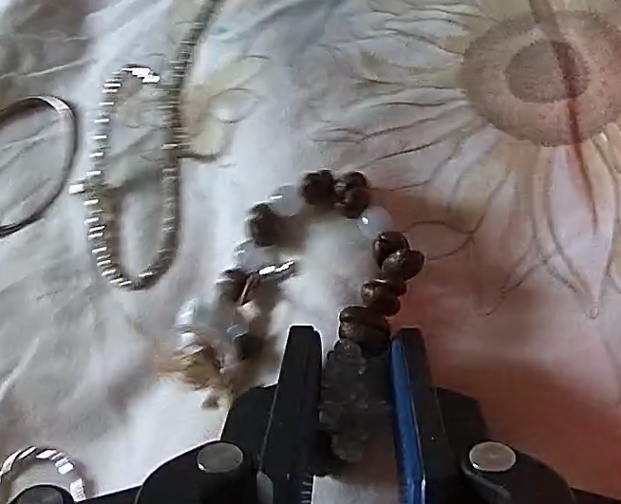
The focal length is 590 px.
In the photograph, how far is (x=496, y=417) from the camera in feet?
0.389

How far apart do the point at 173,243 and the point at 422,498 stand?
123 millimetres

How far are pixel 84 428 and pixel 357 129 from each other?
0.385ft

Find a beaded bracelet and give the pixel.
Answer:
[311, 233]

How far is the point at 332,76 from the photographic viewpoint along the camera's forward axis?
17.0 centimetres

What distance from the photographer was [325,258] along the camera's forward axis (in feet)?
0.464

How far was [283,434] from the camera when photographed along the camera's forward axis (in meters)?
0.087

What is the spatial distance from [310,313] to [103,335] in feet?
0.240

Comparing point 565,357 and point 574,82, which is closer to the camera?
point 565,357

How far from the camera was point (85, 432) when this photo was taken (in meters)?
0.159

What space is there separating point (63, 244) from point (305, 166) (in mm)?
97

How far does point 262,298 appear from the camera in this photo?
14.4cm

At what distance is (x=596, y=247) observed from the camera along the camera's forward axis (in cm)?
12.5

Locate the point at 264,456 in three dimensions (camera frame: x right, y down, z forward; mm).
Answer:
(-7, 31, 84)

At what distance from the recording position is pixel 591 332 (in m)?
0.119

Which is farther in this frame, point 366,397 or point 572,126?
point 572,126

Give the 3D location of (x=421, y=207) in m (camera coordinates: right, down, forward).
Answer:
(0.027, -0.011, 0.142)

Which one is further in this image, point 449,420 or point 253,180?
point 253,180
